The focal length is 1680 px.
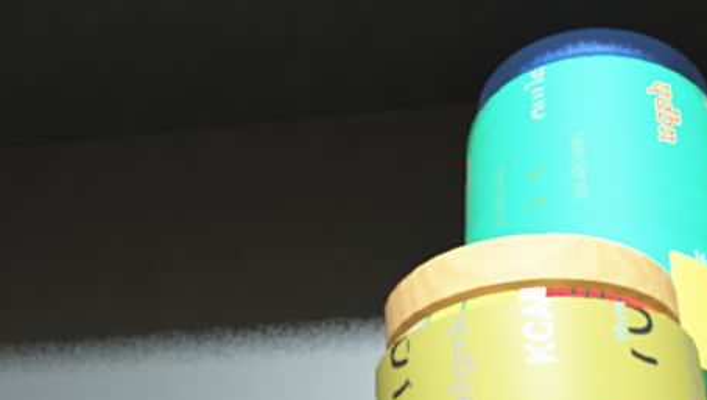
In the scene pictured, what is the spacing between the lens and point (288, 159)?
2.208ft

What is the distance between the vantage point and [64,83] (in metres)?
0.680

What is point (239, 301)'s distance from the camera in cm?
62.6

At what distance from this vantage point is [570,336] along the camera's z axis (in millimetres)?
390

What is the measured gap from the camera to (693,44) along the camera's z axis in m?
0.646

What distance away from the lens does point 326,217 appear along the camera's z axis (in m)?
0.647
